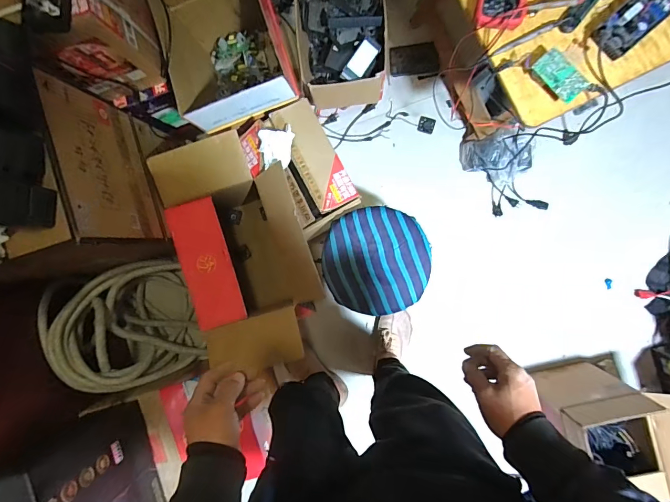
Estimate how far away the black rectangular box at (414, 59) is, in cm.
124.9
